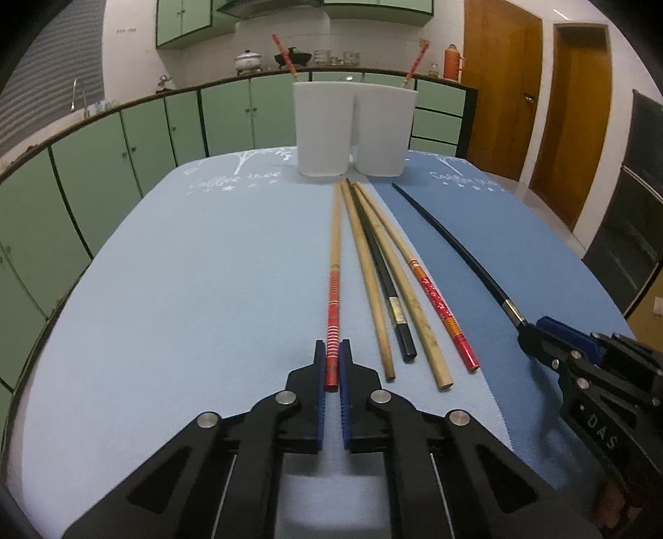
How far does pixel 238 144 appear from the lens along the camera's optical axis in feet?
5.837

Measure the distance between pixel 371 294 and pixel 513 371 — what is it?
0.103 meters

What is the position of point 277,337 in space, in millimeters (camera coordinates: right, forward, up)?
(-30, 136, -30)

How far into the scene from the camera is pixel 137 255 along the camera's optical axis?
0.623 ft

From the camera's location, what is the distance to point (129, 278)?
168mm

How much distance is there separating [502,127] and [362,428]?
2.830 metres

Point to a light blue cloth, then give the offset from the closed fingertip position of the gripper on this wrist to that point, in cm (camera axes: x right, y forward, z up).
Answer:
[187,290], offset (-10.2, 2.9, 2.9)

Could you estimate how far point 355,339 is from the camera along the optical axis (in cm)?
13.6

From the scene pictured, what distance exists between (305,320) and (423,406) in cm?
8.0

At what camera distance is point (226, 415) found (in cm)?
10.1

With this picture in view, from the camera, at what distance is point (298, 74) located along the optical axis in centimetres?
134.7

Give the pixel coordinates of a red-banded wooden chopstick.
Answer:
[334,282]

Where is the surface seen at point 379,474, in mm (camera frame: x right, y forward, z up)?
(20, 84, -82)

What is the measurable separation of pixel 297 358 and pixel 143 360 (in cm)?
9.7

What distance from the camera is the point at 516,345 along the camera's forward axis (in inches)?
5.07

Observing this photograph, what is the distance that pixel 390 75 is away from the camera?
127.5cm

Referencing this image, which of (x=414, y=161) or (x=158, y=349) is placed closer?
(x=158, y=349)

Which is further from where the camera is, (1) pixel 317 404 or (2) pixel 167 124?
(2) pixel 167 124

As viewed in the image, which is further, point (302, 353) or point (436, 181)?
point (436, 181)
